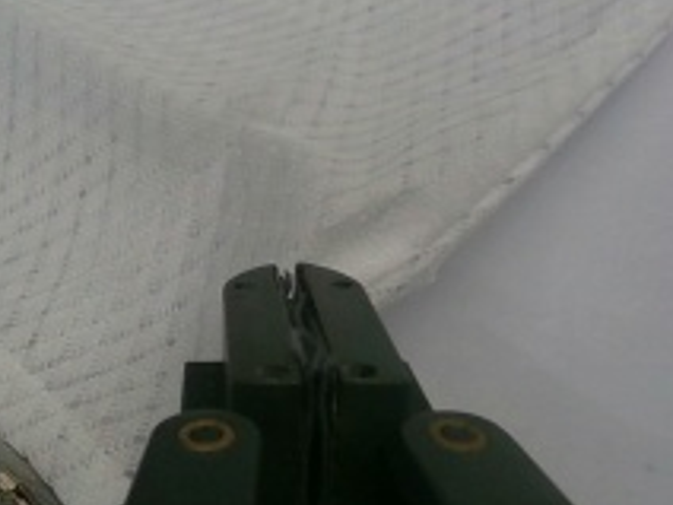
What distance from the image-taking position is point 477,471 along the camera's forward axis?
0.067 m

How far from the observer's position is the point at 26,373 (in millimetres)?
126

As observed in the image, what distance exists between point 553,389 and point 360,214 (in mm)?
52

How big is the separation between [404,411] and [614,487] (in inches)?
2.95

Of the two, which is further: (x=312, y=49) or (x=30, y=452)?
(x=312, y=49)

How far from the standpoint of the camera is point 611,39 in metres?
0.180

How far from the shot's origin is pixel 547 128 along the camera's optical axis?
0.161 meters

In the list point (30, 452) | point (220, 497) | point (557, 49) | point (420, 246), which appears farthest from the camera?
point (557, 49)

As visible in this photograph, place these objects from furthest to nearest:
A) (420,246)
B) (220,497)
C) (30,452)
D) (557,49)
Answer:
(557,49) → (420,246) → (30,452) → (220,497)

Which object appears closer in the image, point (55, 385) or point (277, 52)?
point (55, 385)

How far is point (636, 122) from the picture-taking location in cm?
17.1

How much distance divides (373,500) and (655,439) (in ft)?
0.267

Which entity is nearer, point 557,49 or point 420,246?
point 420,246

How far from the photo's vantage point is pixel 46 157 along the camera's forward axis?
161 mm

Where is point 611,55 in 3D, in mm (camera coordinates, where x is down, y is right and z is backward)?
(-46, 63, -177)

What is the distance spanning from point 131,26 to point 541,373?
131 millimetres

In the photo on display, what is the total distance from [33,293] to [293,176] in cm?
6.3

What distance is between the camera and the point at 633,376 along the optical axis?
143 mm

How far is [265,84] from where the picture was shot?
0.173 metres

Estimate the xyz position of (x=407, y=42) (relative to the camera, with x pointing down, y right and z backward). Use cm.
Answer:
(-5.4, 1.7, -18.5)

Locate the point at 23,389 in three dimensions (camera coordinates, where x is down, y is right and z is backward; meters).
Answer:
(0.026, -0.059, -0.123)

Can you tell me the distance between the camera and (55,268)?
0.147 m
